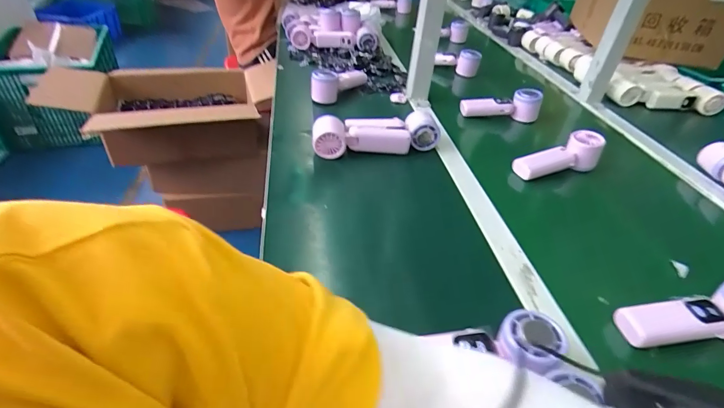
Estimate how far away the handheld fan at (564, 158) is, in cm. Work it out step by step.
Edges: (512, 162), (604, 147)
Actual size ≈ 16.6 cm
Size in the image = sqrt((604 - 512)^2 + (162 - 147)^2) = 93 px
Focal length ≈ 380 px
Distance from the camera = focal length * actual size / size in the image = 380 * 16.6 / 93 = 67.8 cm
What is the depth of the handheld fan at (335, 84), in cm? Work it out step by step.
Edges: (310, 82), (366, 82)
Actual size ≈ 13.0 cm
Size in the image = 366 - 310 = 56 px
Distance from the camera = focal length * actual size / size in the image = 380 * 13.0 / 56 = 88.2 cm
